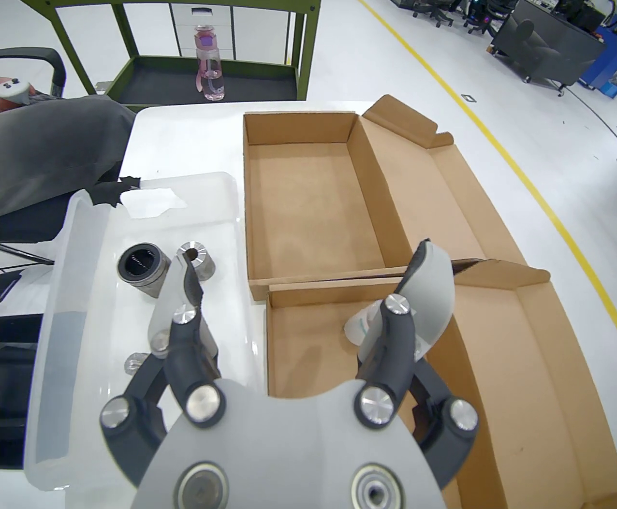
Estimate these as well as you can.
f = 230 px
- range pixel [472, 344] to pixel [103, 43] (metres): 3.0
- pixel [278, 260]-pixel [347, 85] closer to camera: pixel [278, 260]
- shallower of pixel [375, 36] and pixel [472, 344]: pixel [472, 344]
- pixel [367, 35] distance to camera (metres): 2.3
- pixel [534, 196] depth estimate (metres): 1.4
